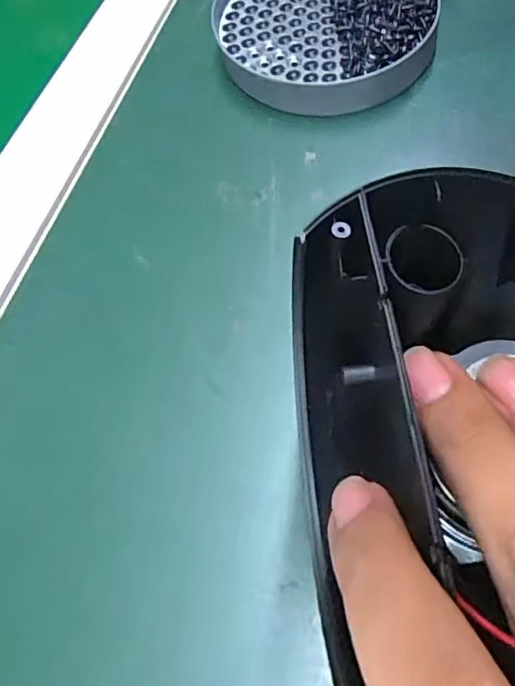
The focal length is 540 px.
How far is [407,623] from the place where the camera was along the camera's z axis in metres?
0.097

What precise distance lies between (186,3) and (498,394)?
279 millimetres

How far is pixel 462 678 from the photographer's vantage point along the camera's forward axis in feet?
0.287

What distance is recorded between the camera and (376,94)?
9.09 inches

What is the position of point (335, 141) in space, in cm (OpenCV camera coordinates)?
(3.6, -9.3, 23.0)

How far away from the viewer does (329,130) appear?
0.232 m

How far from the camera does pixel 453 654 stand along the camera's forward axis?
3.57 inches

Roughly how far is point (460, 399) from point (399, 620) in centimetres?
4.5

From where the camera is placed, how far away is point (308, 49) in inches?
9.34

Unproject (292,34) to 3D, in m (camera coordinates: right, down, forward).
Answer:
(0.016, -0.155, 0.242)

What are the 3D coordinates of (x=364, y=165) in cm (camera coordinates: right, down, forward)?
(4.8, -8.1, 22.7)

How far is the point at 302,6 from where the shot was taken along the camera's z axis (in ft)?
0.814

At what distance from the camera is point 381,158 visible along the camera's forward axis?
0.227 metres

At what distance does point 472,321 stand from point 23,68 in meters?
1.114

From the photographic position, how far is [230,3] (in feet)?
0.843
